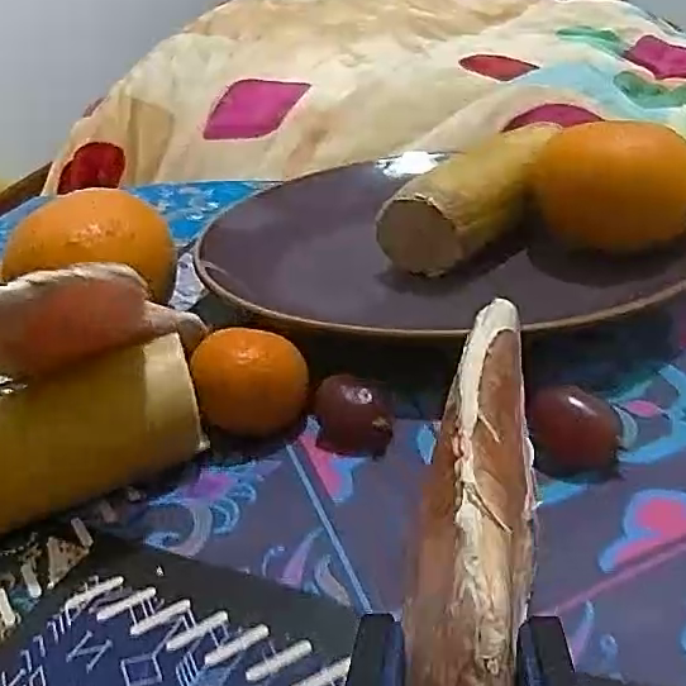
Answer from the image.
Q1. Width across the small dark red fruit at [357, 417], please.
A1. The breadth of the small dark red fruit at [357, 417] is about 2.2 cm.

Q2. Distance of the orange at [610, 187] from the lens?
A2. Measured from the camera, the orange at [610, 187] is 25.9 cm away.

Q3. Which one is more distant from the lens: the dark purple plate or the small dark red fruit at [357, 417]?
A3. Of the pair the dark purple plate and the small dark red fruit at [357, 417], the one farther out is the dark purple plate.

